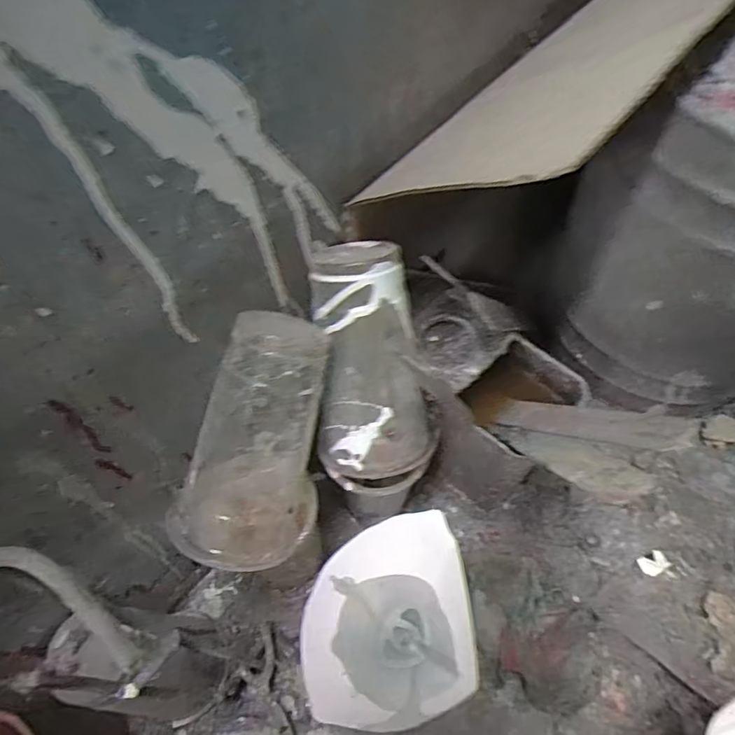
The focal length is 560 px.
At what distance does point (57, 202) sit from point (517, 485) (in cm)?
49.2

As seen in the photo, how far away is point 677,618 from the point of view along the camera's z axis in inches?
20.36

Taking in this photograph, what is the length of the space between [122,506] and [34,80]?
27.1 cm

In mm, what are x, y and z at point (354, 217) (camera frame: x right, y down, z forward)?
(-9, -108, 402)

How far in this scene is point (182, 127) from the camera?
10.24 inches

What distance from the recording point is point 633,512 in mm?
556

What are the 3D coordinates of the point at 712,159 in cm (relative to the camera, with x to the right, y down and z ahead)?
(22.7, -13.6, 36.8)

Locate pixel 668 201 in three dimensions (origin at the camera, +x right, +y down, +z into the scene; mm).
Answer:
(224, -124, 418)

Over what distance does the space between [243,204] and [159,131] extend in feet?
0.231

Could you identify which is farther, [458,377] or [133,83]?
[458,377]

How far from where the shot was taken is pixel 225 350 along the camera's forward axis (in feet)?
1.230

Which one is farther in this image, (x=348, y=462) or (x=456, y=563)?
(x=348, y=462)

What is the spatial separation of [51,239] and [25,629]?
0.295 metres

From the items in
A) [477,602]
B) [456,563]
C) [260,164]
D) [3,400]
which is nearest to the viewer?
[3,400]

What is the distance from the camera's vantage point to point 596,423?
40.2 centimetres

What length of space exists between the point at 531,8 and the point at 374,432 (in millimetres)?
353

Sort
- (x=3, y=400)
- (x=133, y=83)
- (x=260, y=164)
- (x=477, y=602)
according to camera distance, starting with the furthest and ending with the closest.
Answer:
(x=477, y=602) > (x=260, y=164) > (x=3, y=400) > (x=133, y=83)

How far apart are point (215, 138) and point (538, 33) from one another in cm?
34.0

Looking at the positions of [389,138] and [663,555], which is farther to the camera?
[663,555]

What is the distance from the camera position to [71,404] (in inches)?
11.78

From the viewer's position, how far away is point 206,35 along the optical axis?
0.242m

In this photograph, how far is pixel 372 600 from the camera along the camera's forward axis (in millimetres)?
407

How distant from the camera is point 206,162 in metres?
0.281
